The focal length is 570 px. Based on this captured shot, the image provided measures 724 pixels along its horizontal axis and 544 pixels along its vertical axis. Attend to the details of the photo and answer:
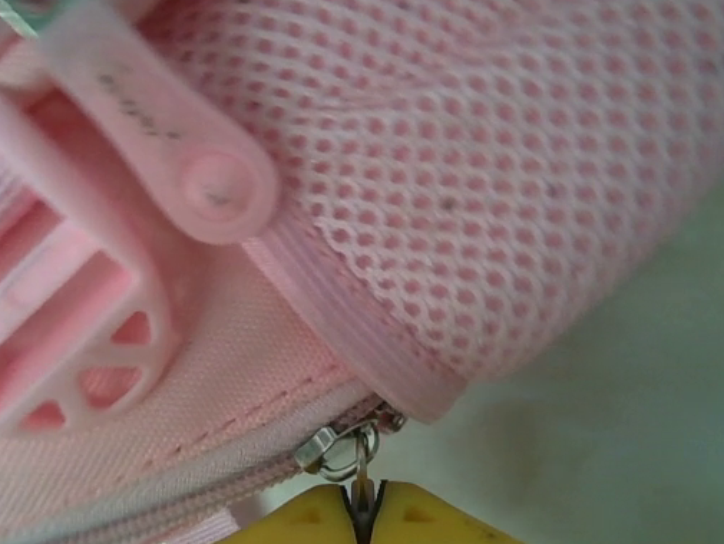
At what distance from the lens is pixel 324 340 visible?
80 mm

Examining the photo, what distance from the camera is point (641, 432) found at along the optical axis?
0.125 m

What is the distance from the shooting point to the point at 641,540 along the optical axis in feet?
0.396

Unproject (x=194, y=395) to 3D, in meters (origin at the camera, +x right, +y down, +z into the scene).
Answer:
(-0.025, 0.018, 0.082)

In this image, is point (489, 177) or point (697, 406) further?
point (697, 406)

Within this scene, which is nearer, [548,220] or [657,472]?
[548,220]

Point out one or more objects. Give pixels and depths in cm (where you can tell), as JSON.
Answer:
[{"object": "mesh pocket", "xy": [535, 142]}, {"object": "pink buckle", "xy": [33, 300], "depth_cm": 7.0}]

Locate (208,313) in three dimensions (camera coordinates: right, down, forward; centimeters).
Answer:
(-2.2, 0.6, 8.3)

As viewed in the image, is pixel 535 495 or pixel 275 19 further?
pixel 535 495

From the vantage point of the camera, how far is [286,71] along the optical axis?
7.7cm

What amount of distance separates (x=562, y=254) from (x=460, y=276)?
0.016 meters

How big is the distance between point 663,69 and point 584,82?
0.012 metres

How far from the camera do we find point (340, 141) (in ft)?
0.255

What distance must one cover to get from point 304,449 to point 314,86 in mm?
55

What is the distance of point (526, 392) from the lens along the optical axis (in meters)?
0.131

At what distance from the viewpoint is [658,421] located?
0.408 feet

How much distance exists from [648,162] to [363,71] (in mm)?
44

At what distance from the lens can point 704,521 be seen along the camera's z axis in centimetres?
11.9
